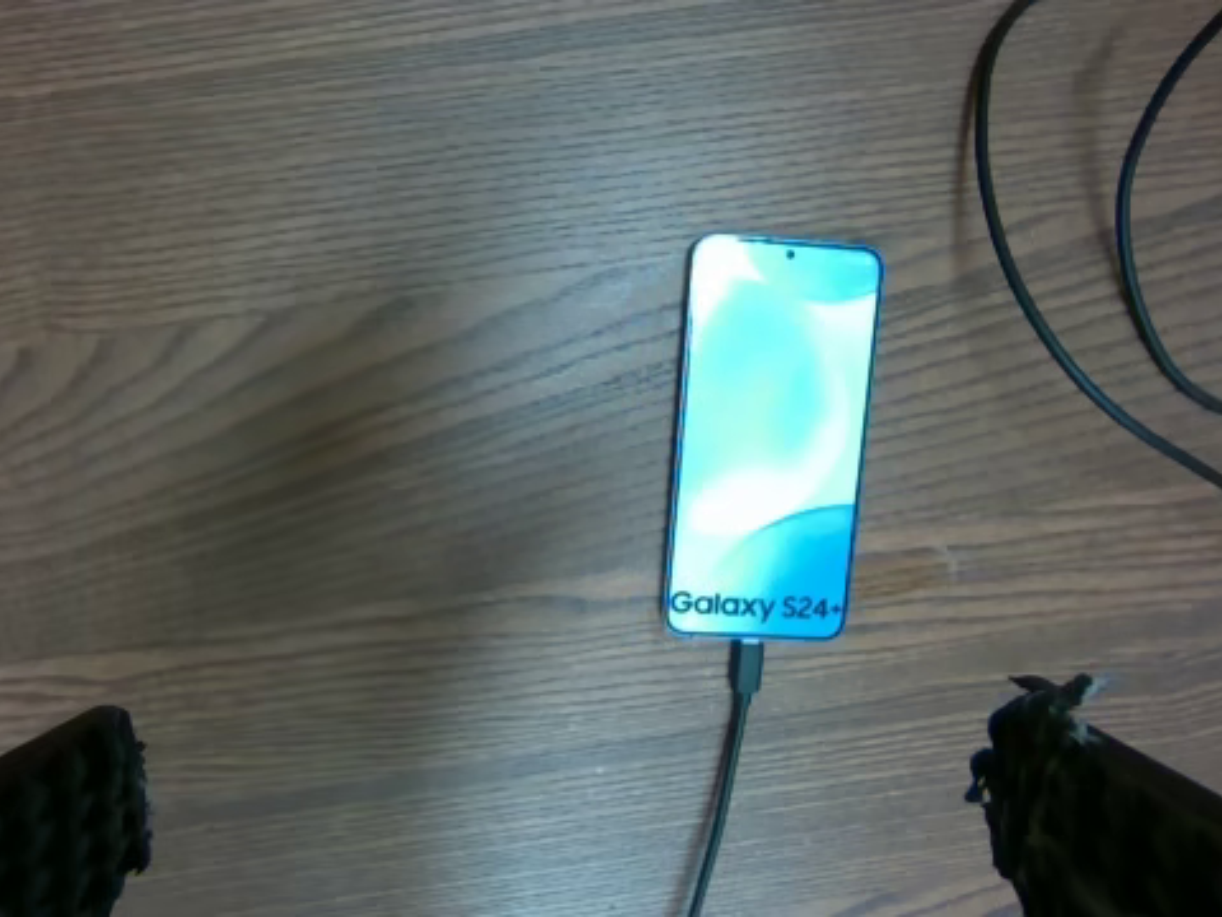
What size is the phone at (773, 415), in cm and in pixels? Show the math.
True size ~ 15.8 cm
Edges: (754, 639), (788, 240)
Apparent size = sqrt((788 - 754)**2 + (639 - 240)**2) = 400 px
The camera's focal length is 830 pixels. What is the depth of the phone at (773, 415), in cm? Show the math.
Distance from the camera = focal length * true size / apparent size = 830 * 15.8 / 400 = 32.8 cm
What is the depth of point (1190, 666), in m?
0.359
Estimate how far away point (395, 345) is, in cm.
32.0
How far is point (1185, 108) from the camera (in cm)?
32.8
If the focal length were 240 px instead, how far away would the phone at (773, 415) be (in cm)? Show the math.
Distance from the camera = focal length * true size / apparent size = 240 * 15.8 / 400 = 9.5 cm
